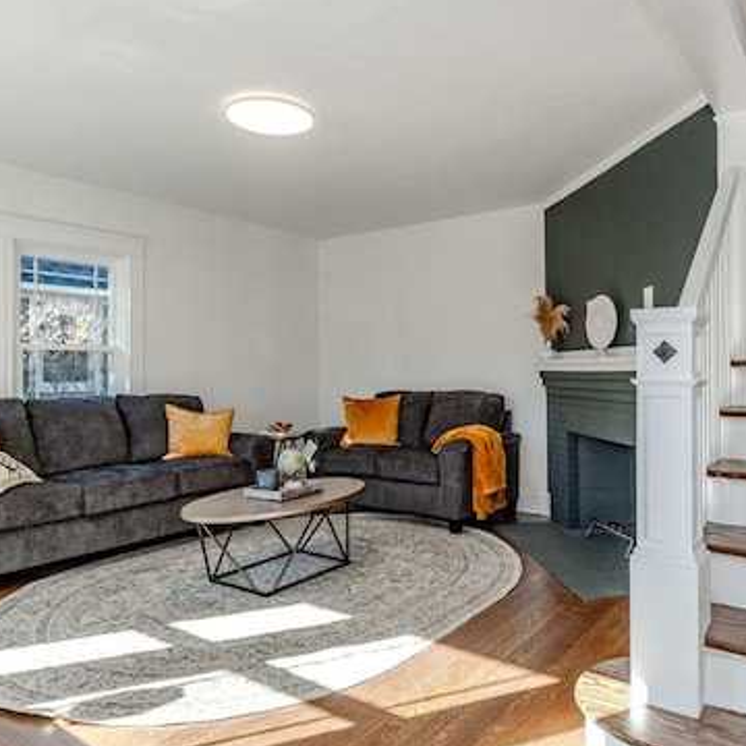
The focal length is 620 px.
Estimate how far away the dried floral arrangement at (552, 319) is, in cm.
454.3
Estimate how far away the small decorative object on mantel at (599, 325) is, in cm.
397.9
